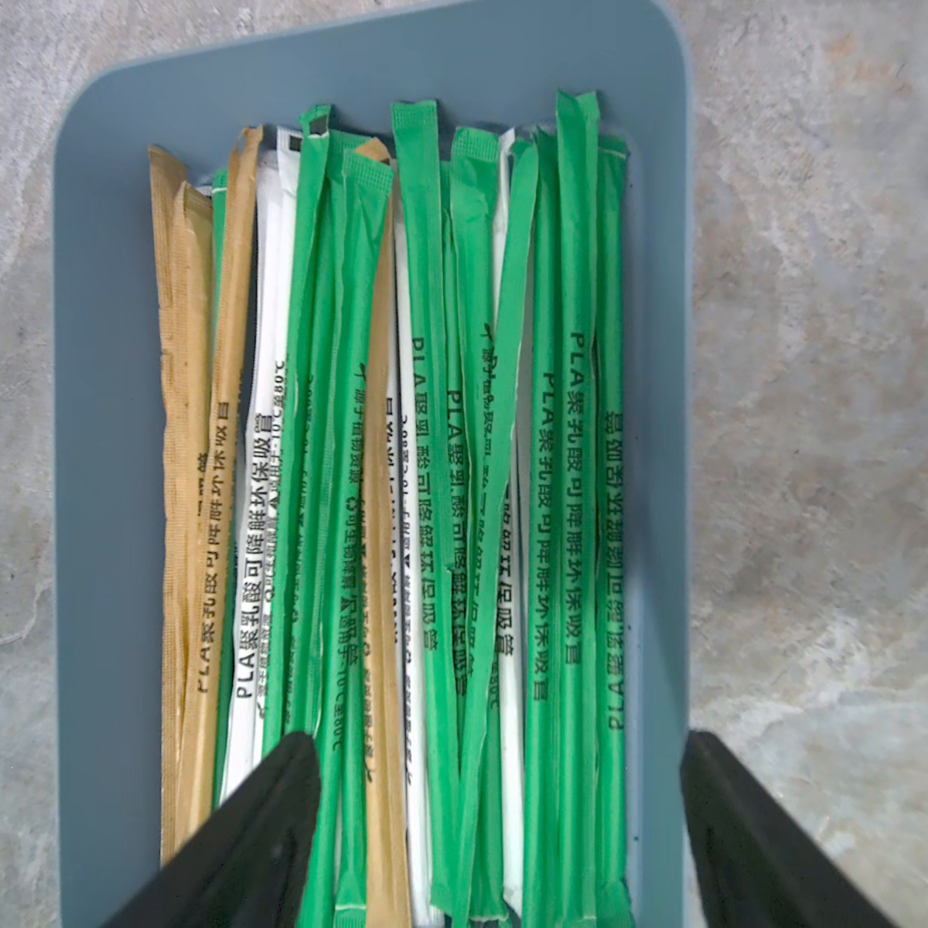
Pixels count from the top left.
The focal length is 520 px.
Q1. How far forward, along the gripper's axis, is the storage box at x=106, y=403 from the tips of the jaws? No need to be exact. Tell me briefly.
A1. 0.10m from the fingertips.

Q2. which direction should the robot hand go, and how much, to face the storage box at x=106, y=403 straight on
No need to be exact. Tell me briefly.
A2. 0.14m left and 0.03m up, roughly.

